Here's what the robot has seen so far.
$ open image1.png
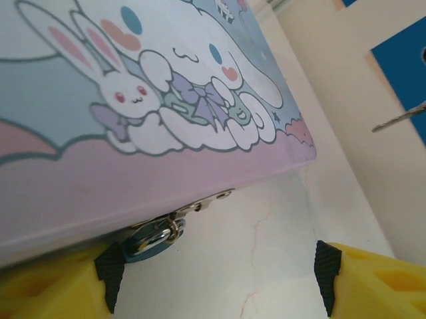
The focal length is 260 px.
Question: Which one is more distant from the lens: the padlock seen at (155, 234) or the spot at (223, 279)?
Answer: spot at (223, 279)

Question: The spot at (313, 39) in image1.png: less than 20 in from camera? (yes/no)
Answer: no

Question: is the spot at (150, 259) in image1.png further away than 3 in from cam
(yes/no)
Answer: yes

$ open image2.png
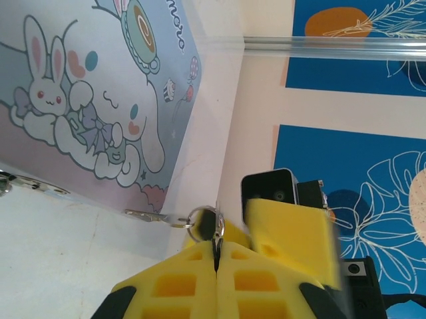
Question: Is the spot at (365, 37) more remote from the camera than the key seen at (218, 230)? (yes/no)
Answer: yes

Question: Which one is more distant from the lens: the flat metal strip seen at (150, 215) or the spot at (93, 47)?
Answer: flat metal strip seen at (150, 215)

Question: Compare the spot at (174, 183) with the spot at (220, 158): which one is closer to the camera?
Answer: spot at (174, 183)

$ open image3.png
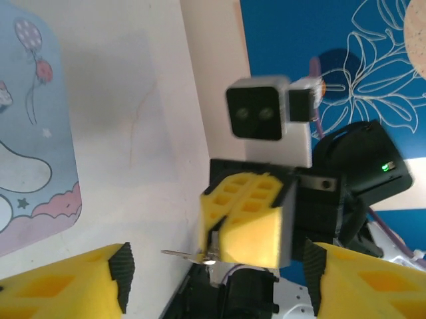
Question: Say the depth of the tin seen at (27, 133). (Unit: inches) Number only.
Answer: 5.5

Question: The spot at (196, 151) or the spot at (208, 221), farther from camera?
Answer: spot at (196, 151)

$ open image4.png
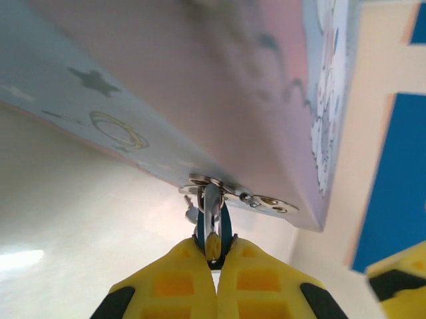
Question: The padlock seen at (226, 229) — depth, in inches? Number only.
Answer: 3.4

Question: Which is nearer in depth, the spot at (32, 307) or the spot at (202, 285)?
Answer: spot at (202, 285)

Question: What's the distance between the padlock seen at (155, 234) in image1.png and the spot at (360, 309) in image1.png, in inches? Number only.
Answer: 2.7

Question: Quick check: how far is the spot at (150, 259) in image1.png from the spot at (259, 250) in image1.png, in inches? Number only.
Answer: 3.7

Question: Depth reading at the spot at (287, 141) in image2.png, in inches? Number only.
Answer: 28.0

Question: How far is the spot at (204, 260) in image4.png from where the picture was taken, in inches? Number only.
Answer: 3.0

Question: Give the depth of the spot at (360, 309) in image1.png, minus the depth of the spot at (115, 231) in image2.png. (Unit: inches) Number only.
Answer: -7.5

